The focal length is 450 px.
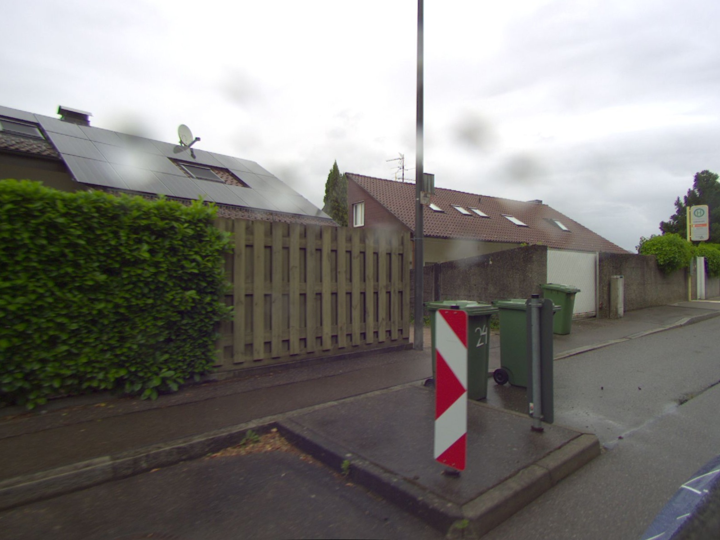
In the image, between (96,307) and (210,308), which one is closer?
(96,307)

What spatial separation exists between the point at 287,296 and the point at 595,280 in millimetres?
10453

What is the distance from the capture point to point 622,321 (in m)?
12.1

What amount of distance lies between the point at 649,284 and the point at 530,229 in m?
11.9

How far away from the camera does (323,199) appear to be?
19186 millimetres

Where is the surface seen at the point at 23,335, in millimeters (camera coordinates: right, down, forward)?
(-2958, 559, 3788)

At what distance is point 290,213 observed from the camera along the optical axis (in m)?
13.9

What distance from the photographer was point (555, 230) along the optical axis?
2838 centimetres

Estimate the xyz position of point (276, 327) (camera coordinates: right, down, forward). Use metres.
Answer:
(-1.09, 0.71, 5.71)

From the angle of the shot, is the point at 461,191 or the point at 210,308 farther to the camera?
the point at 461,191

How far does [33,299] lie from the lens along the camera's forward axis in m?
3.81

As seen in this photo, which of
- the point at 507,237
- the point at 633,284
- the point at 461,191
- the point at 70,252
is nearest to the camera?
the point at 70,252

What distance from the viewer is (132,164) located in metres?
11.9

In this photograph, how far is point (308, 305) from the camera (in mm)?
6084

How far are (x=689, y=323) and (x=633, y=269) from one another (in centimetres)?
275

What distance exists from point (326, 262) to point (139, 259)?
2553 millimetres

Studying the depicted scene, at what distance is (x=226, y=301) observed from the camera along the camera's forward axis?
5309 mm

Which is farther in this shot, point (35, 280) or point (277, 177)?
point (277, 177)

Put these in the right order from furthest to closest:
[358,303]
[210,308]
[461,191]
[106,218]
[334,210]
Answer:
[461,191], [334,210], [358,303], [210,308], [106,218]

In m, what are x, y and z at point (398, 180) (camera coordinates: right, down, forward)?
(2.29, -5.12, 26.77)

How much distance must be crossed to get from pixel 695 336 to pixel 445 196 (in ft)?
58.9

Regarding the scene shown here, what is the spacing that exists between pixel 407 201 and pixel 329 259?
17.9 m

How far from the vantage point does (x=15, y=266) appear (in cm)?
373
